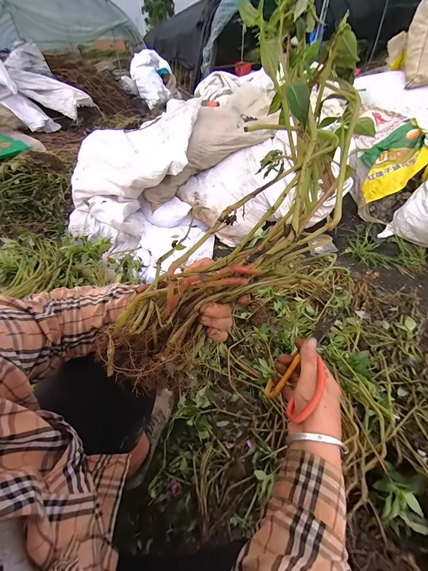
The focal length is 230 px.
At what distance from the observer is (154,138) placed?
1080 mm

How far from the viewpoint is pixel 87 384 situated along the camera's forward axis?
412mm

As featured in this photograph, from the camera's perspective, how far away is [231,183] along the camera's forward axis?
3.649 feet

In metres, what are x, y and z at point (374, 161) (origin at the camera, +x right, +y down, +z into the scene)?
(0.841, -0.667, 1.232)

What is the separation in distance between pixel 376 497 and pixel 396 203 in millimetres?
1239

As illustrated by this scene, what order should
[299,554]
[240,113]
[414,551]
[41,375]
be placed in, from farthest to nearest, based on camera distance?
[240,113], [414,551], [41,375], [299,554]

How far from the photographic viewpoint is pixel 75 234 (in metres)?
1.109

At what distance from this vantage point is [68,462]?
0.228 metres

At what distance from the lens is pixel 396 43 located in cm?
137.8

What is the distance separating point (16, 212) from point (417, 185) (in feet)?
7.683

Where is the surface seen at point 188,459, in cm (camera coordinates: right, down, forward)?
(-7.0, 44.1, 61.0)

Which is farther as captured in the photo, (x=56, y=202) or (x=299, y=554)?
(x=56, y=202)

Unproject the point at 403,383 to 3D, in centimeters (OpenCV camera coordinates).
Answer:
(51.8, 26.5, 67.9)

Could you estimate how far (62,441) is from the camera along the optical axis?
233 mm

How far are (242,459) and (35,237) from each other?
1.057 metres

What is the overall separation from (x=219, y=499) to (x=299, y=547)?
0.455 meters

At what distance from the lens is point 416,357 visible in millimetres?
743

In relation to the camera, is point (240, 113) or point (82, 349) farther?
point (240, 113)

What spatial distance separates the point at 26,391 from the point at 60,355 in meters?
0.096

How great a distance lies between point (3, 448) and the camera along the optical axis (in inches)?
7.63

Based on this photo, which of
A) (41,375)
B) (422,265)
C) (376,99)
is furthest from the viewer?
(376,99)

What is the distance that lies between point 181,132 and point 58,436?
121.0 centimetres

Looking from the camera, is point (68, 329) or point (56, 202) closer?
point (68, 329)
